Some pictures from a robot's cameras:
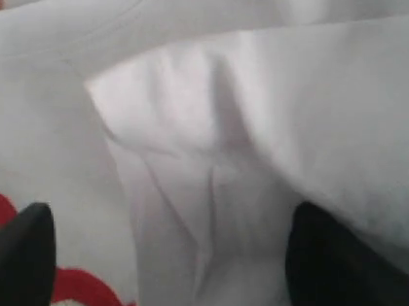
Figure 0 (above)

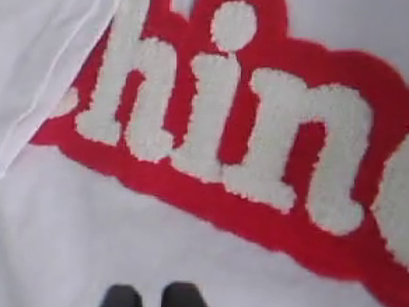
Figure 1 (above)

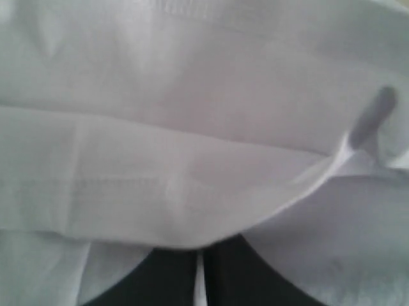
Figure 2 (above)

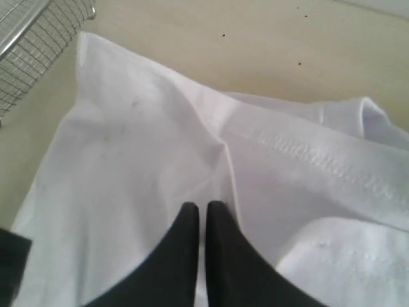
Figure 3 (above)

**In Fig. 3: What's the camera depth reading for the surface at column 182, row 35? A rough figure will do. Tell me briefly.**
Roughly 0.25 m.

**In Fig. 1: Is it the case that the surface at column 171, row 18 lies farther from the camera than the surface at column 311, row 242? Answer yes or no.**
Yes

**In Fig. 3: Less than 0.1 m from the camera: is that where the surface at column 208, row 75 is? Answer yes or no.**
No

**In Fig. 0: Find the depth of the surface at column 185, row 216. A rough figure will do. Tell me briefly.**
About 0.14 m from the camera.

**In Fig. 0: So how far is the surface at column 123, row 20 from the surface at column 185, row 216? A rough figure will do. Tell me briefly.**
That's roughly 0.07 m.

